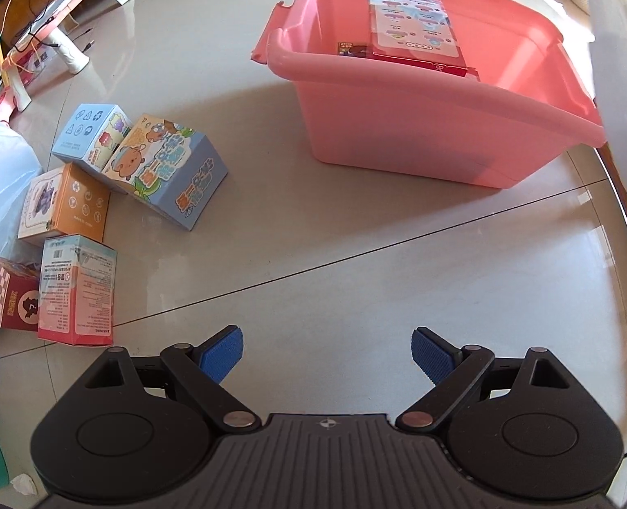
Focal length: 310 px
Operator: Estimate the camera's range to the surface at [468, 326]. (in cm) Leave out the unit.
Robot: 26.7
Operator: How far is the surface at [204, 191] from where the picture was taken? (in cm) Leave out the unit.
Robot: 29.6
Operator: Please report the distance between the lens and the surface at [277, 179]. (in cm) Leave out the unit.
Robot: 31.5
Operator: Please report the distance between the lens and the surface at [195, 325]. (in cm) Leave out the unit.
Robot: 28.4
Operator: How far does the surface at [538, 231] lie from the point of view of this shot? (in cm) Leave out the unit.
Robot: 28.5
